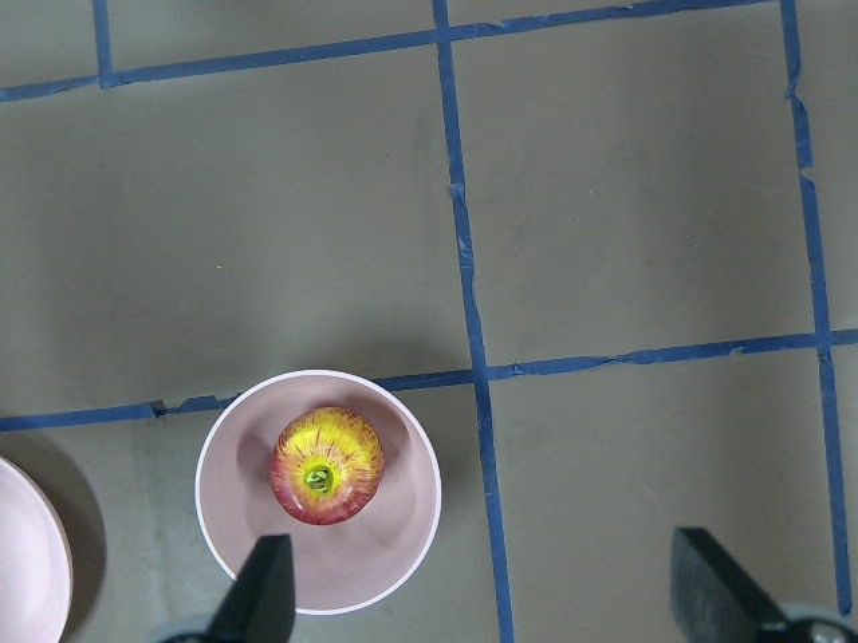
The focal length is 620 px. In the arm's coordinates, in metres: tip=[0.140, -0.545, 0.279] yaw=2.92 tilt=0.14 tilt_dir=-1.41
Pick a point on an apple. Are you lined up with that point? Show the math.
Apple: pixel (329, 456)
Spot straight below the gripper: (471, 418)
Error right in the image ≈ -0.087 m
Error up in the image ≈ -0.013 m
Image right, in the arm's axes = (cos(yaw), sin(yaw)) = (cos(2.92), sin(2.92)) = (-0.976, 0.220)
Image up, in the arm's axes = (-sin(yaw), cos(yaw)) = (-0.220, -0.976)
Move = error right × image right + error up × image up = -0.087 × (-0.976, 0.220) + (-0.013) × (-0.220, -0.976) = (0.088, -0.006) m
New position = tip + move = (0.140, -0.545) + (0.088, -0.006) = (0.228, -0.551) m
Distance to move = √(0.088² + (-0.006)²) = 0.088 m
Lined up (within 0.02 m)? 0.088 ≥ 0.02, so no
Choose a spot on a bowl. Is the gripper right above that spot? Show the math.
Bowl: pixel (353, 561)
Spot straight below the gripper: (471, 418)
Error right in the image ≈ -0.082 m
Error up in the image ≈ -0.093 m
Image right, in the arm's axes = (cos(yaw), sin(yaw)) = (cos(2.92), sin(2.92)) = (-0.976, 0.220)
Image up, in the arm's axes = (-sin(yaw), cos(yaw)) = (-0.220, -0.976)
Move = error right × image right + error up × image up = -0.082 × (-0.976, 0.220) + (-0.093) × (-0.220, -0.976) = (0.100, 0.073) m
New position = tip + move = (0.140, -0.545) + (0.100, 0.073) = (0.240, -0.472) m
Distance to move = √(0.100² + 0.073²) = 0.124 m
Lined up (within 0.02 m)? 0.124 ≥ 0.02, so no
